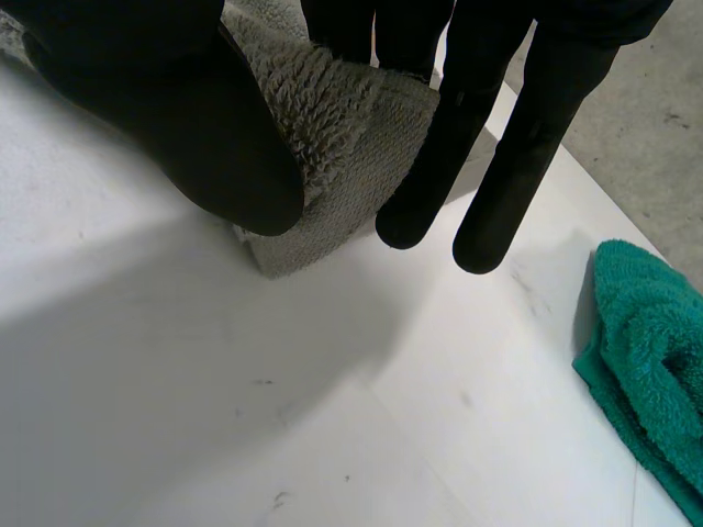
1. What's the extra depth of the point at 294,310 beyond the point at 33,269?
[A] 4.3 cm
[B] 7.1 cm
[A]
2. Find the distance between the point at 171,419 and the camera.
[A] 5.7 cm
[B] 2.8 cm
[C] 24.8 cm
[D] 11.9 cm
[D]
3. How far is the point at 586,215 from where the picture was taken?
[A] 147.3 cm
[B] 44.7 cm
[C] 24.6 cm
[D] 81.1 cm
[B]
